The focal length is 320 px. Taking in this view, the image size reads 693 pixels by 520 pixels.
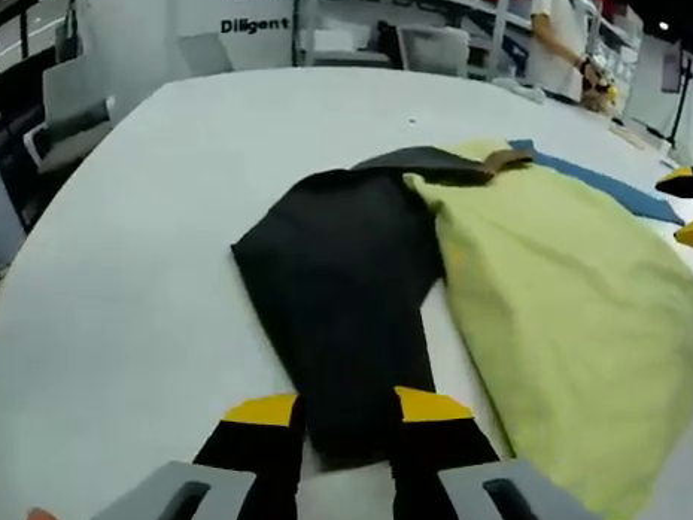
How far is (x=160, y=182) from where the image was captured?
262 mm

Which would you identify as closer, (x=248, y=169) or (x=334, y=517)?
(x=334, y=517)

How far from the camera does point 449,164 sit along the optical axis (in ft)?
0.92

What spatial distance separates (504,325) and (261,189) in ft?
0.69

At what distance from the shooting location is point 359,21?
2049 millimetres

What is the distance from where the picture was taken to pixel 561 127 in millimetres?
629

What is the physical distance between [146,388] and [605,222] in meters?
0.42

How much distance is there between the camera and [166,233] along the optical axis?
0.21m

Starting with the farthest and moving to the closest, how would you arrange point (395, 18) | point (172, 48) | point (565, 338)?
1. point (395, 18)
2. point (172, 48)
3. point (565, 338)

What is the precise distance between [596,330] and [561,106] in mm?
1325

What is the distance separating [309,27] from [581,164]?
176.3 cm

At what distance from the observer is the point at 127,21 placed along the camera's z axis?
4.097ft

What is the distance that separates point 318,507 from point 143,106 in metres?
0.72

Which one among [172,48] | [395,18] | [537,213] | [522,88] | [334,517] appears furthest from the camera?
[395,18]

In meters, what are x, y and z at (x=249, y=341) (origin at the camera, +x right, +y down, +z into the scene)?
(-0.048, 0.041, 0.148)

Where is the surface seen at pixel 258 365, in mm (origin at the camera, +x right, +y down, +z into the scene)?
(-41, 50, 139)

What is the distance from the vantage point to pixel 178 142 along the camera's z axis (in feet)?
1.11

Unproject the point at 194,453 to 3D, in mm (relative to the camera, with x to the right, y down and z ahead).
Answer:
(-62, 80, 102)

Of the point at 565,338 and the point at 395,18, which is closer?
the point at 565,338

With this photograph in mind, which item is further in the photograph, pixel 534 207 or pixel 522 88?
pixel 522 88

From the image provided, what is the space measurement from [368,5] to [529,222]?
2.67m

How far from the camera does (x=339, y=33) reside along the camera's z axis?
1627 millimetres

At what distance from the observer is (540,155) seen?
0.39 meters
